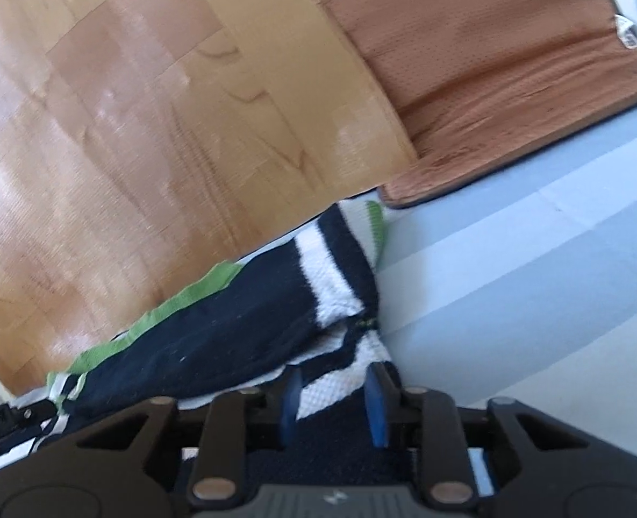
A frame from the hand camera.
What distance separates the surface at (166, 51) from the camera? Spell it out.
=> Thirty-one centimetres.
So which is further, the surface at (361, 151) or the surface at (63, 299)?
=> The surface at (63, 299).
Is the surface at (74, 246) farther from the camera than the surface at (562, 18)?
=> Yes.
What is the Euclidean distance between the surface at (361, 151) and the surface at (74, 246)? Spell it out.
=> Thirty-two centimetres.
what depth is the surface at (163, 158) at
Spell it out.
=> Thirty-six centimetres.
